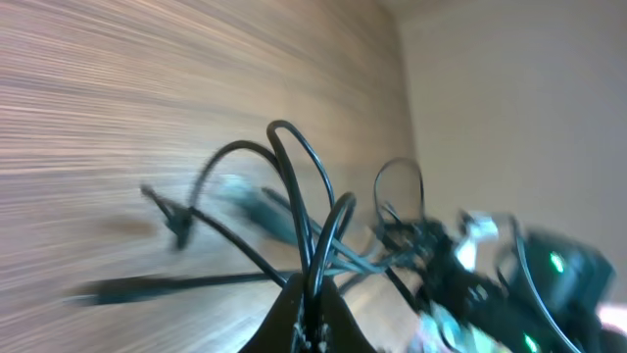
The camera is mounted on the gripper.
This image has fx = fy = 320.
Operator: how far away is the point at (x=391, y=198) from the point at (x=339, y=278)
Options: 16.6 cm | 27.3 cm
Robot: 27.3 cm
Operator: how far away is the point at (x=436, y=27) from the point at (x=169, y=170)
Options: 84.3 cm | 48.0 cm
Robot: 84.3 cm
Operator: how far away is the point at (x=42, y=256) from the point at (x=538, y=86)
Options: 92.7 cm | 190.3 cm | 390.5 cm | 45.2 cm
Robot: 92.7 cm
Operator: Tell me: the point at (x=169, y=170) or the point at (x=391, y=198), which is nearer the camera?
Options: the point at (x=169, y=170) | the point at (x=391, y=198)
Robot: the point at (x=169, y=170)
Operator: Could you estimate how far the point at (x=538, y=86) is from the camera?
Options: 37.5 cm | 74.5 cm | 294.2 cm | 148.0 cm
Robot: 74.5 cm
